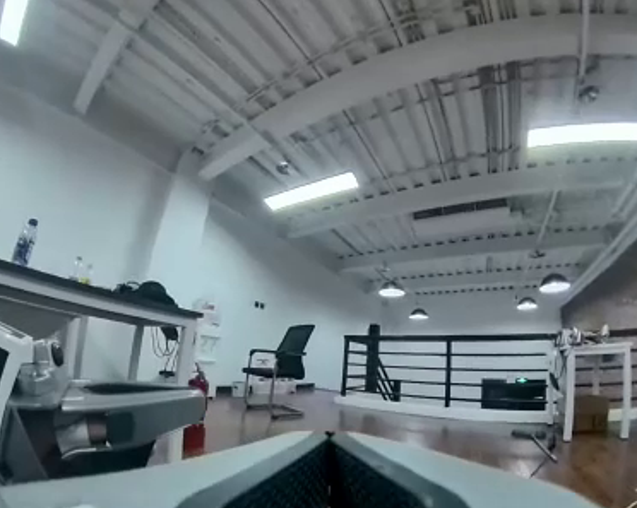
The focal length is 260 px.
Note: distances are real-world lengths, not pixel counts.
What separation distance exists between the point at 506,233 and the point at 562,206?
121.4 centimetres

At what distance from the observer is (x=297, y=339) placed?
8.884ft

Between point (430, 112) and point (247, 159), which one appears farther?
point (247, 159)

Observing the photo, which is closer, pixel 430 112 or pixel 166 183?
pixel 430 112

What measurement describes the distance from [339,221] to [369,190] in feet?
2.26

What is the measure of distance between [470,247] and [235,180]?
173.64 inches

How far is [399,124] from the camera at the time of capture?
2683 millimetres

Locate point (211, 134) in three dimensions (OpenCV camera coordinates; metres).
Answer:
(-1.306, -1.502, 3.024)

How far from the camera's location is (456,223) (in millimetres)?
3730

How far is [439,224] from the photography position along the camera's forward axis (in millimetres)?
3871

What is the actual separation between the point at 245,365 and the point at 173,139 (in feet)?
10.69

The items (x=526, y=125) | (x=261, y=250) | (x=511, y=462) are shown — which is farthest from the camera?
(x=261, y=250)

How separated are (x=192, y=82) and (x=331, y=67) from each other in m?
1.39

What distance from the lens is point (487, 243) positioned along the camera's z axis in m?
4.51

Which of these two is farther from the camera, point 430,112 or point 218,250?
point 218,250

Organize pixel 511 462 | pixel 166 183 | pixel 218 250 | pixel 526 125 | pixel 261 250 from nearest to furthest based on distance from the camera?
1. pixel 511 462
2. pixel 526 125
3. pixel 166 183
4. pixel 218 250
5. pixel 261 250

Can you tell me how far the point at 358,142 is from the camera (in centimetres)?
302.1

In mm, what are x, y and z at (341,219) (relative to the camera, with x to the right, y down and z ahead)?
(370, -559, 4191)

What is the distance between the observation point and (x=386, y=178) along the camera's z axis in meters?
3.54

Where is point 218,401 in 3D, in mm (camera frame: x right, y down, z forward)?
(-1196, 1666, 2578)

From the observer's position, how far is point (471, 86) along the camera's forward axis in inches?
81.80

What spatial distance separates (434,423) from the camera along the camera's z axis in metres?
2.14

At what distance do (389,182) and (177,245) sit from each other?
2.89 m
